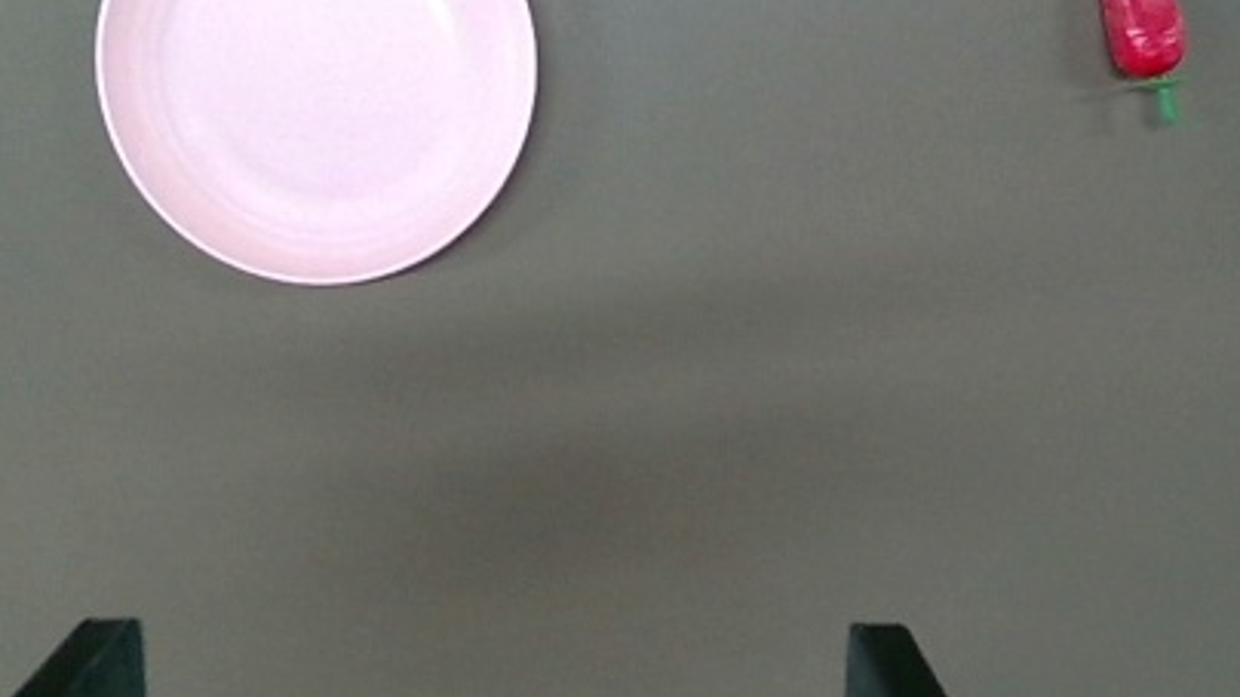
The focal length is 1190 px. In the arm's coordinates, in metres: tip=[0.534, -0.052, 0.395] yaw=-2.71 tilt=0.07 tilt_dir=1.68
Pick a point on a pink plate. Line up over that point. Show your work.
Pink plate: pixel (314, 47)
Going straight down, the gripper lands at: (572, 200)
Offset right in the image: about -0.116 m
Offset up in the image: about 0.075 m
Image right, in the arm's axes = (cos(yaw), sin(yaw)) = (cos(-2.71), sin(-2.71)) = (-0.908, -0.418)
Image up, in the arm's axes = (-sin(yaw), cos(yaw)) = (0.418, -0.908)
Move = offset right * image right + offset up * image up = -0.116 * (-0.908, -0.418) + 0.075 * (0.418, -0.908) = (0.137, -0.020) m
New position = tip + move = (0.534, -0.052) + (0.137, -0.020) = (0.671, -0.072) m
Length of the move = sqrt(0.137^2 + (-0.020)^2) = 0.138 m
Lined up before moving (within 0.02 m)? 0.138 >= 0.02, so no
